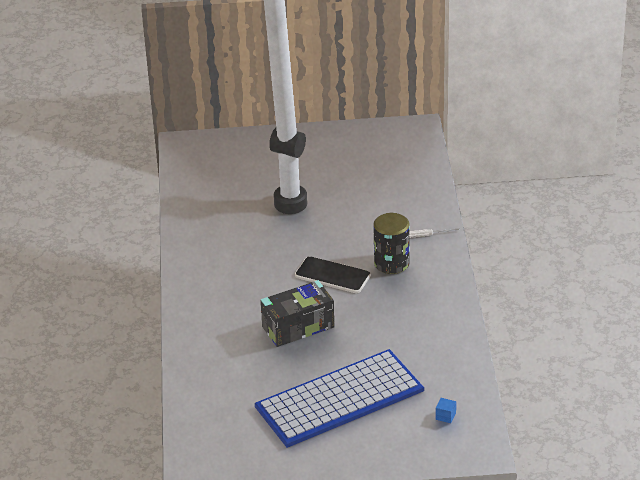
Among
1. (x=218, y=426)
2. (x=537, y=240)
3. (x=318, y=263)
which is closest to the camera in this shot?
(x=218, y=426)

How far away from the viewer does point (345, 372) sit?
370.5 cm

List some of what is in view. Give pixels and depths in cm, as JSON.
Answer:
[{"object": "can", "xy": [391, 243], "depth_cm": 390.7}, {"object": "cube", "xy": [445, 410], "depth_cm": 359.3}]

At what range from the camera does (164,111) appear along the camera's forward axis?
4.355 meters

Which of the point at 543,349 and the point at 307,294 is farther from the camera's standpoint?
the point at 543,349

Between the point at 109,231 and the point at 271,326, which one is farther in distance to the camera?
the point at 109,231

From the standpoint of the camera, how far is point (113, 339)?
4.829m

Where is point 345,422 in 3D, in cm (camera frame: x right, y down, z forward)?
(4.8, 34.5, 361.3)

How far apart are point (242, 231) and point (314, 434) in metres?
0.651

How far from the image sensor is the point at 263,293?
12.880ft

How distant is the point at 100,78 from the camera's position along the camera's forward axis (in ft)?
18.927

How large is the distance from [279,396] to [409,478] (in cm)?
31.9

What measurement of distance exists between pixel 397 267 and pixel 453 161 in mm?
1335

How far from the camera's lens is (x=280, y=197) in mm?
4122

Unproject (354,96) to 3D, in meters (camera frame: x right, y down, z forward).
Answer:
(0.079, -0.328, 4.368)

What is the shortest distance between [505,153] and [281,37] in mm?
1516

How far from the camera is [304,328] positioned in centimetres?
379.8

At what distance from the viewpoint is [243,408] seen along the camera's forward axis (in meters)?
3.659
